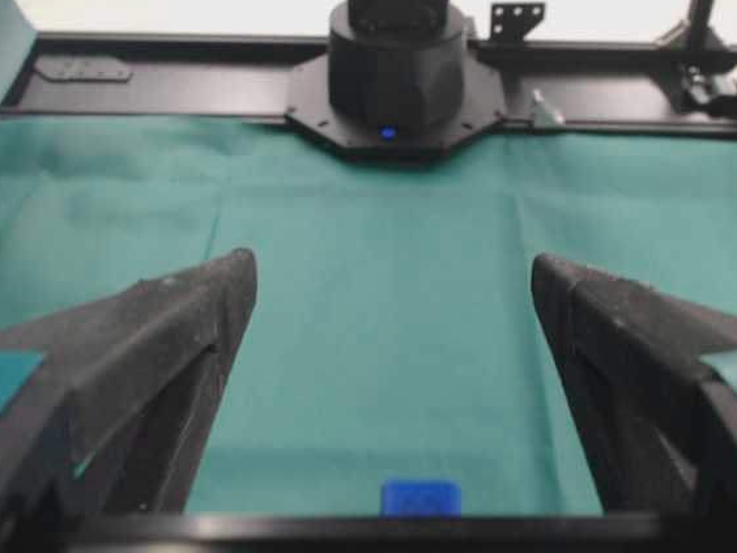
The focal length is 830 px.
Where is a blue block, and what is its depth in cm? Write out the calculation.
Position in the image: (412, 500)
Endpoints: (382, 499), (460, 499)
Size in the image = 460 − 382 = 78 px
Actual size ≈ 3.9 cm
Distance from the camera = focal length × actual size ÷ size in the image = 830 × 3.9 ÷ 78 = 41.5 cm
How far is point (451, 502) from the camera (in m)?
0.413
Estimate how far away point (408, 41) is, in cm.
70.6
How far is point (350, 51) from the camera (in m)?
0.713
